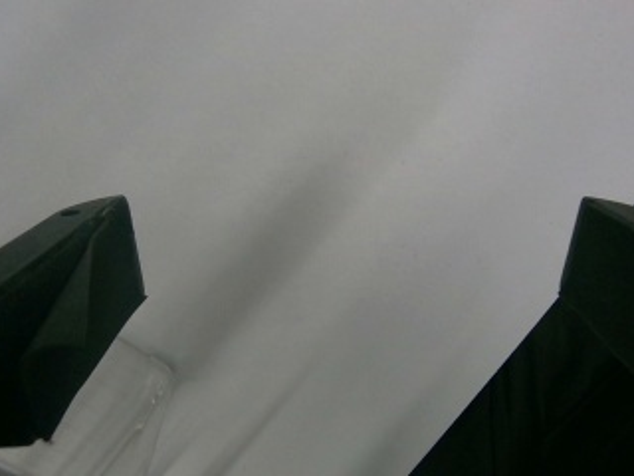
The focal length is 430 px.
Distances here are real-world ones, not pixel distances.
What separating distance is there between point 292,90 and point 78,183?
81mm

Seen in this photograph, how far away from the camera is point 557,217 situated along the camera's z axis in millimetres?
186

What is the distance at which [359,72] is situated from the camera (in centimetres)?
15.9

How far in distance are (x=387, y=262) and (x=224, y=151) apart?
7.7cm

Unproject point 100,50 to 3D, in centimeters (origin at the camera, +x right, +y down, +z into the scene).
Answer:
(-7.1, -6.1, 14.3)

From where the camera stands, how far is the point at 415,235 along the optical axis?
17.6 cm

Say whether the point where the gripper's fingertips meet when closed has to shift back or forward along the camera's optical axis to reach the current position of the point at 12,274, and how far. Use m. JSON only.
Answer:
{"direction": "back", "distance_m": 0.049}

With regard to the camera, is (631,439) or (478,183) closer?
(478,183)

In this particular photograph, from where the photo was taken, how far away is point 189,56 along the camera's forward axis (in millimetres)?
148

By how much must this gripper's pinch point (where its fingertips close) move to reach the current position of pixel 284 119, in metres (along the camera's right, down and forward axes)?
(-0.021, -0.038, 0.050)

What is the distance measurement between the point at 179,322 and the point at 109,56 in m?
0.095

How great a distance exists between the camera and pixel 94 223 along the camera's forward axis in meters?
0.076

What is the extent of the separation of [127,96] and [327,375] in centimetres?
13.0

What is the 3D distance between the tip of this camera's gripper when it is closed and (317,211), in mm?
60

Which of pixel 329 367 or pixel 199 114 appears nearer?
pixel 199 114

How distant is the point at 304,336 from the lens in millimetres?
175

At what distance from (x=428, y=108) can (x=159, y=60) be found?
9.9 cm

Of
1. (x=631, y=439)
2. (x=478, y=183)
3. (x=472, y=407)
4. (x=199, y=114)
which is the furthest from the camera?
(x=631, y=439)

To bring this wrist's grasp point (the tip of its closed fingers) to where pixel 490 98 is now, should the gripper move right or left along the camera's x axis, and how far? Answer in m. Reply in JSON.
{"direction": "right", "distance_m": 0.061}

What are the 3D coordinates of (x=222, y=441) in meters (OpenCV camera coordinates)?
(-0.038, 0.083, 0.177)

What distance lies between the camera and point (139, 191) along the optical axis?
0.153 metres

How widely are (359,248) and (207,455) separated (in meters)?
0.105

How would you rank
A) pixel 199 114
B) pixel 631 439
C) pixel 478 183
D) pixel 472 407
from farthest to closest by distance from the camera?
pixel 631 439 > pixel 472 407 > pixel 478 183 > pixel 199 114

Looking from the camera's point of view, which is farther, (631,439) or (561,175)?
(631,439)

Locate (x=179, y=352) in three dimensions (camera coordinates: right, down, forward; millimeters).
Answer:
(-53, 44, 167)

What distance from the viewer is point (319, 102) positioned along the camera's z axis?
0.159 meters

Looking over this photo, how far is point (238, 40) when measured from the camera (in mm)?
150
